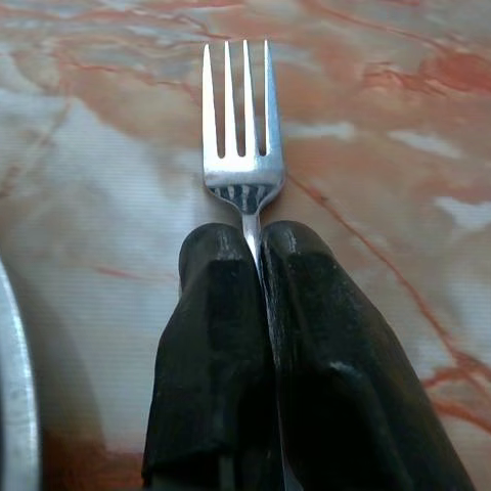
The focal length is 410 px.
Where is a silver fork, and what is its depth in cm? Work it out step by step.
Position in the image: (248, 179)
Endpoints: (204, 157), (282, 155)
Span in the image = √((282 - 204)² + (157 - 155)²) = 78 px
Physical span ≈ 2.5 cm
Distance = focal length · physical span / span in the image = 410 · 2.5 / 78 = 13.1 cm
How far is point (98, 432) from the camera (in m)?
0.09
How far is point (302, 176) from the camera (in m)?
0.13
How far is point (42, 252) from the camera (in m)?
0.12
